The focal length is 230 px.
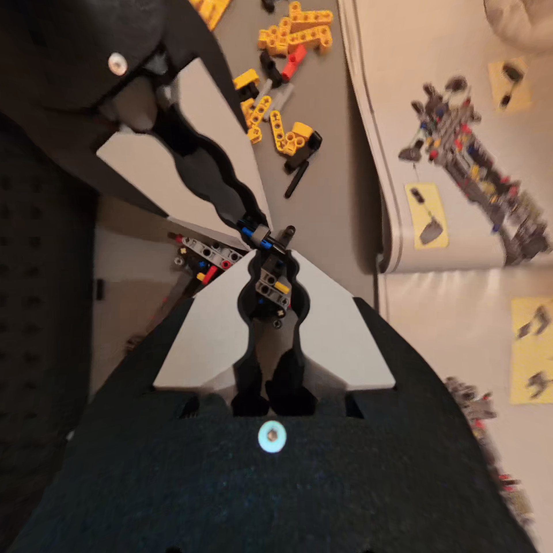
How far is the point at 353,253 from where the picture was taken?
0.605ft

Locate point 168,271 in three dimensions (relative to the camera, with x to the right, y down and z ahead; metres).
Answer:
(-0.087, -0.004, 0.188)

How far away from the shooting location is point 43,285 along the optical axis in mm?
170

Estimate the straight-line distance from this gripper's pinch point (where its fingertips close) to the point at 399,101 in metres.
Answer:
0.150

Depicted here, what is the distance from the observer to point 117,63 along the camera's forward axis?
95 mm

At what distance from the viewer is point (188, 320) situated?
0.084 m

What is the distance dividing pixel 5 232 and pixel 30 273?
0.035m

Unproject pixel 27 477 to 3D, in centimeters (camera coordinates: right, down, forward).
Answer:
(-18.4, 14.8, 17.1)

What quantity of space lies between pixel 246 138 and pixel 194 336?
11.7 centimetres

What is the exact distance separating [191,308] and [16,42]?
0.110 metres

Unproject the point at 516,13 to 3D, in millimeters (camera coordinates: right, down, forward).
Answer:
(181, -198, 174)

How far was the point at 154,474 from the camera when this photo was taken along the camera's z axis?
0.145 feet

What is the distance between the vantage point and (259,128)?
0.606 feet

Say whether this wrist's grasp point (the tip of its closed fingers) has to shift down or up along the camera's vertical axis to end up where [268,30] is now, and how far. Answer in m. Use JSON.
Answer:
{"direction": "up", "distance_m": 0.170}

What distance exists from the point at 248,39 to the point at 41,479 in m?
0.370

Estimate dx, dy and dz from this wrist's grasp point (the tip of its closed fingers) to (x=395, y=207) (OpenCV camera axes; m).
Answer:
(0.080, -0.031, 0.002)

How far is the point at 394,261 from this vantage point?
15.9 centimetres

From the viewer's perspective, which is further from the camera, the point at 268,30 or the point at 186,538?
the point at 268,30

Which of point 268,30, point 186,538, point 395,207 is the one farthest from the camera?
point 268,30

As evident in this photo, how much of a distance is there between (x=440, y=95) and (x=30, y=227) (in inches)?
12.54

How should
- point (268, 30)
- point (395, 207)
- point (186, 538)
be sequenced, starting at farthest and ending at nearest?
point (268, 30) → point (395, 207) → point (186, 538)

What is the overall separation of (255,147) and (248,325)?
0.158 m

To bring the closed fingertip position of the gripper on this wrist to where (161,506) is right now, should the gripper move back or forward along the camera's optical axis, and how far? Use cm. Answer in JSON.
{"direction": "back", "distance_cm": 11.2}

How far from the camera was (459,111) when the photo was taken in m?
0.173

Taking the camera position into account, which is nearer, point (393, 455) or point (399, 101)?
point (393, 455)

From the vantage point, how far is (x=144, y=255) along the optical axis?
188mm

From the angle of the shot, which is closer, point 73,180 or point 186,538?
point 186,538
